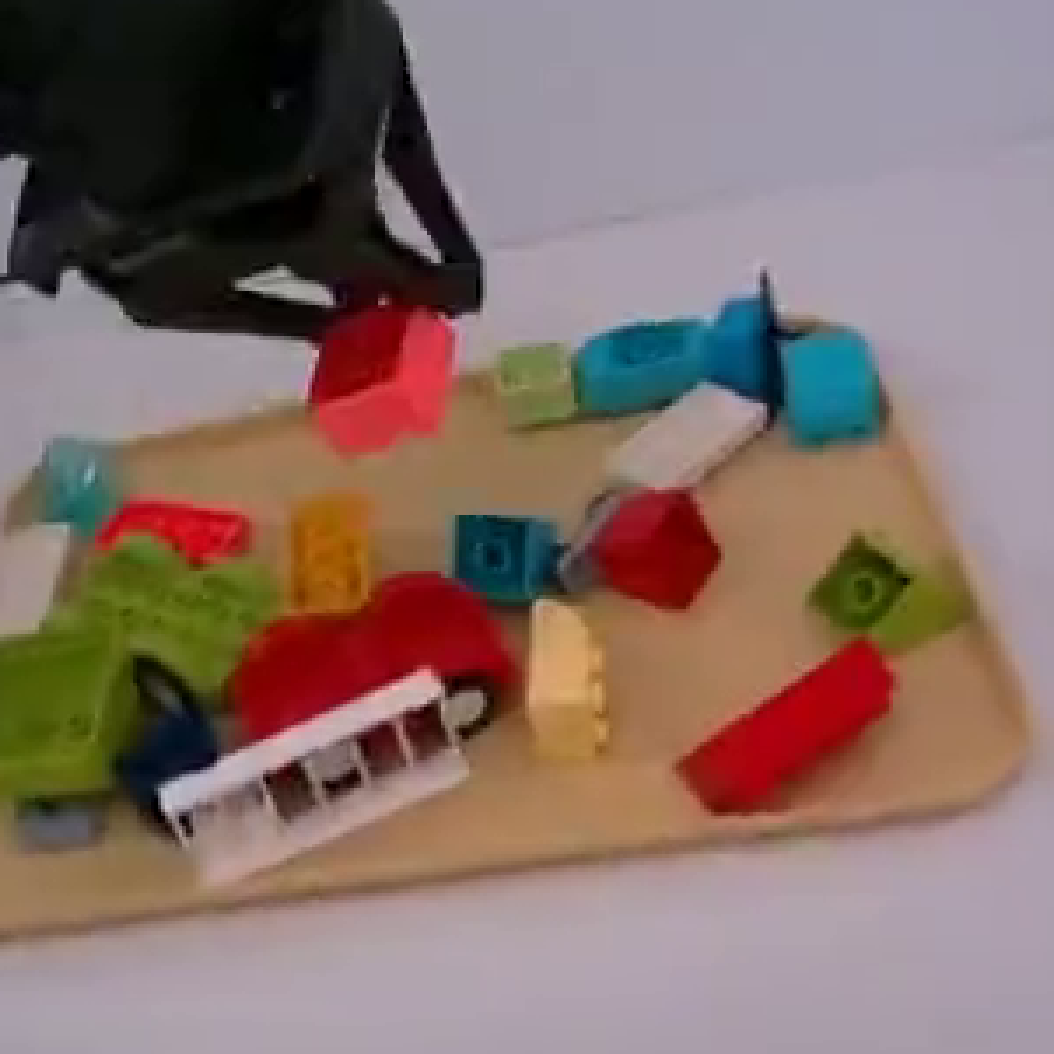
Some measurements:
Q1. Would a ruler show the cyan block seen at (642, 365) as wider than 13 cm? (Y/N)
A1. N.

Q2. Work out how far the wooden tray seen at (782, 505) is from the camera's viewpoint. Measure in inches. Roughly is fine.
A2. 21 in.

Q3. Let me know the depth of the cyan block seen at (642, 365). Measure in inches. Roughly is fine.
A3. 23 in.

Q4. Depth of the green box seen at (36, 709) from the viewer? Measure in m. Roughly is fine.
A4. 0.51 m.

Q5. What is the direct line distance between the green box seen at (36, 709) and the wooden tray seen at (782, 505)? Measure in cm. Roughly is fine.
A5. 29 cm.

